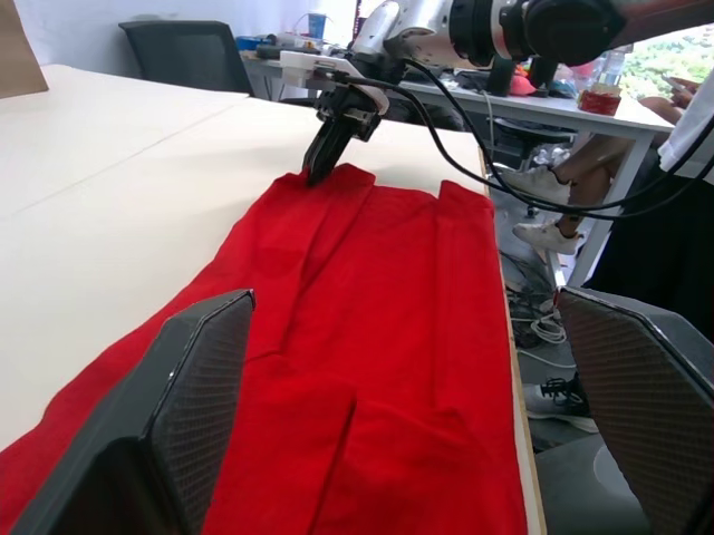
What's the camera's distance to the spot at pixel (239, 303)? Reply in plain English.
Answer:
Depth: 3.6 in.
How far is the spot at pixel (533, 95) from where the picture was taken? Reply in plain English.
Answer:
40.4 in, roughly.
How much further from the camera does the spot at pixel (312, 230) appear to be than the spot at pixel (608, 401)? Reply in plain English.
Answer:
Approximately 11.1 in.
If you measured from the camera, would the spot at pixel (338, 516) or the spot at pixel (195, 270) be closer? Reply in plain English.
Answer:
The nearer one is the spot at pixel (338, 516).
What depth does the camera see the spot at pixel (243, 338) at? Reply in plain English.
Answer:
It's 3.7 in away.
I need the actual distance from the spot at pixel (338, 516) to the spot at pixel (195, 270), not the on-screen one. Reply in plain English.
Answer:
Around 8.1 in, point to point.
